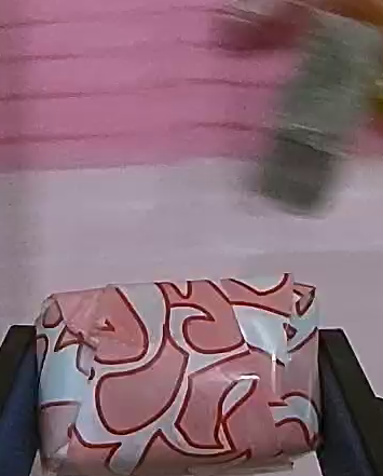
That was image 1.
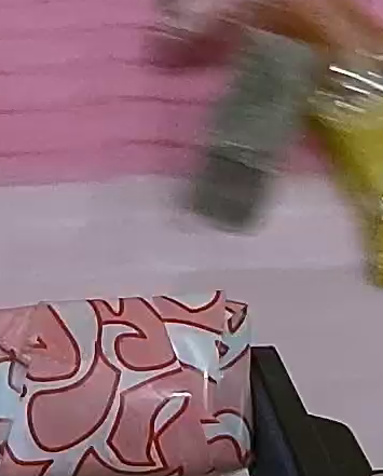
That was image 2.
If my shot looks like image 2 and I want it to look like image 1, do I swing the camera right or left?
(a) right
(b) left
b
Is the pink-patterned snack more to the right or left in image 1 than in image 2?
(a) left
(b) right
b
